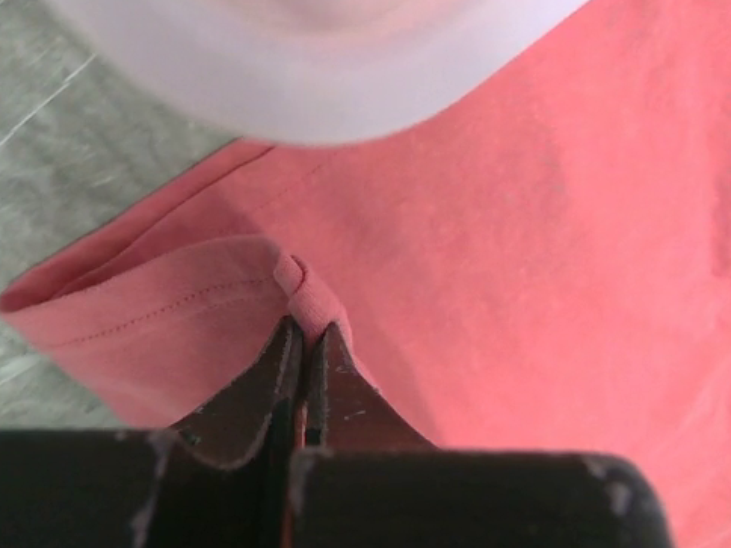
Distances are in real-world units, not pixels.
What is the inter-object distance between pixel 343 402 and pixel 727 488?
45.6cm

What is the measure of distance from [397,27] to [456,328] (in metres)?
0.19

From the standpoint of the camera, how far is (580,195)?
253 mm

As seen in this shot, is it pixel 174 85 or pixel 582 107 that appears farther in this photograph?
pixel 582 107

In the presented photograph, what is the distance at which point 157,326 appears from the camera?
178 millimetres

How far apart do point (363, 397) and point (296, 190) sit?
0.369 ft

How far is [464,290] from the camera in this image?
24.5 cm

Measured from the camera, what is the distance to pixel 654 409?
351mm

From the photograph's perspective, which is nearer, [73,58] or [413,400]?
[73,58]

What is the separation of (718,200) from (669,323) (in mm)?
69

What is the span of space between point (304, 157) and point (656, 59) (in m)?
0.15

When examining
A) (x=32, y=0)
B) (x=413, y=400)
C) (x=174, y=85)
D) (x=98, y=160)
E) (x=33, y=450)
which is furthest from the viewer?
(x=413, y=400)

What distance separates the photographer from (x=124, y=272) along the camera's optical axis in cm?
17.8

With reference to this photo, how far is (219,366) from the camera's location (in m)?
0.19

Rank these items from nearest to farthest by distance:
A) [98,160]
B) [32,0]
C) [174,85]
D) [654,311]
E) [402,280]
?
[174,85], [32,0], [98,160], [402,280], [654,311]

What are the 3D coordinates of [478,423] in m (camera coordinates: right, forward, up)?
(0.053, 0.284, -0.071)

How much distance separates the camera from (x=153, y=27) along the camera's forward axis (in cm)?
6.4

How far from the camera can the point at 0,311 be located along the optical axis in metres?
0.17

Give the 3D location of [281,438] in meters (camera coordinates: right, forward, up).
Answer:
(-0.011, 0.080, -0.022)

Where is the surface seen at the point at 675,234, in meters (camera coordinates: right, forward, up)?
(0.151, 0.293, 0.019)

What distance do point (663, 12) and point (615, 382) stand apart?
0.18 metres

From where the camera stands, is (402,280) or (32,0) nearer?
(32,0)

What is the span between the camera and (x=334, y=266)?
212 mm
